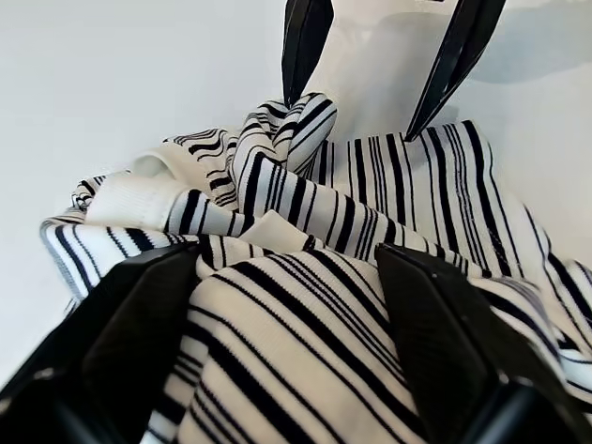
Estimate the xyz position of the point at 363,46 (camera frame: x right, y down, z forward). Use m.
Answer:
(0.051, -0.131, 0.221)

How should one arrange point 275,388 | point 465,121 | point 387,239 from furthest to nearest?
1. point 465,121
2. point 387,239
3. point 275,388

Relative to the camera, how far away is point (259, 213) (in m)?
0.122

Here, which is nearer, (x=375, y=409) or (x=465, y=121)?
(x=375, y=409)

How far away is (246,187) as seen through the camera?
12.4 cm

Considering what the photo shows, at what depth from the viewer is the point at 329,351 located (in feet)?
0.242

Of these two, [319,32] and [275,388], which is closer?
[275,388]

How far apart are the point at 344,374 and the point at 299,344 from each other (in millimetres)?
14

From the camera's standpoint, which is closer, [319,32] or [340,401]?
[340,401]

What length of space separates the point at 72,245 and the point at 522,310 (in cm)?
13.5

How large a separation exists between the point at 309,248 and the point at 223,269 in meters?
0.033

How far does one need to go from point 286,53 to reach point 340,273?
0.107 meters

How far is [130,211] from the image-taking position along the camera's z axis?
0.100 metres

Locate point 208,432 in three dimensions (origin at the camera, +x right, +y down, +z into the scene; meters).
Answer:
(-0.020, 0.048, 0.063)

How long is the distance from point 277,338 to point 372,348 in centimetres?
2.8

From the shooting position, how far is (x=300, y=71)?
0.459 feet

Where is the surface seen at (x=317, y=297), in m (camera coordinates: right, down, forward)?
(0.006, 0.022, 0.083)

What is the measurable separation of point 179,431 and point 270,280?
4.2 cm

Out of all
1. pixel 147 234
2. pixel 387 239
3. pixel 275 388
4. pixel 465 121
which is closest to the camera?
pixel 275 388

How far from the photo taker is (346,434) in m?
0.062

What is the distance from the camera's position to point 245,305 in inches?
3.04

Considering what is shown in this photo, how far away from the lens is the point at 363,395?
0.227 ft

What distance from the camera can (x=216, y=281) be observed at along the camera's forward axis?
83mm
